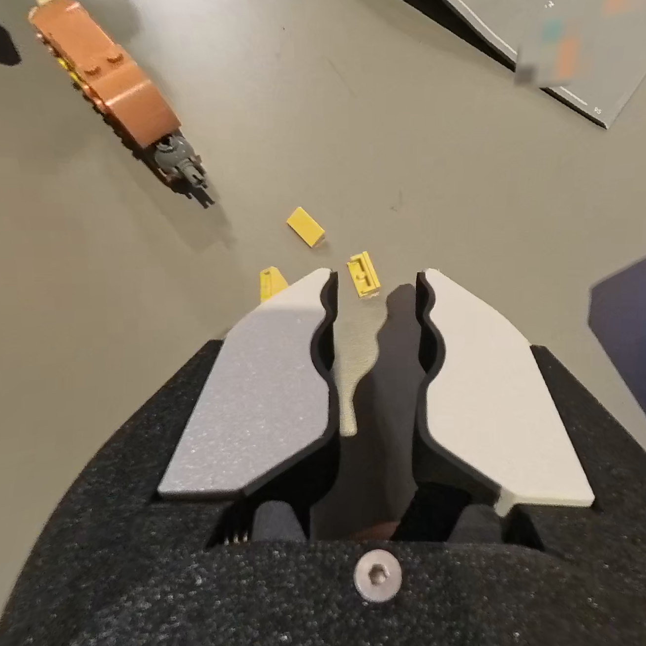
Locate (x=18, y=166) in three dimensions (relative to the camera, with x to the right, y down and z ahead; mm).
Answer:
(-126, -68, 185)

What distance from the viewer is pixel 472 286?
0.161m

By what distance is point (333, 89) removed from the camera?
185mm

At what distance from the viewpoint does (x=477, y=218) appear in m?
0.167

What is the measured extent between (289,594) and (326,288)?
0.257 ft

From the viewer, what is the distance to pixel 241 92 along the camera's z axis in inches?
7.38

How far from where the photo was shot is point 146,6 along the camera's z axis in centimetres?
20.1

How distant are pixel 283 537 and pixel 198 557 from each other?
0.037 ft

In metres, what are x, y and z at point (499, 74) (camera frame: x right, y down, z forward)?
(0.091, -0.127, 0.182)

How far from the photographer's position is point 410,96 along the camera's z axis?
0.597 feet

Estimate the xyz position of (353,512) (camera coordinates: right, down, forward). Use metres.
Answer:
(0.013, 0.067, 0.147)

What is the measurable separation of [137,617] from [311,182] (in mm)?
158

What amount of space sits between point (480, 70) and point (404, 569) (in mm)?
218

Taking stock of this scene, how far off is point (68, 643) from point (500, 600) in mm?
51

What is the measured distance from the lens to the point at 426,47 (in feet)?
0.615

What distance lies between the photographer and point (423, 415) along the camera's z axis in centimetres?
7.6

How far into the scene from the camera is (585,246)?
0.526 ft
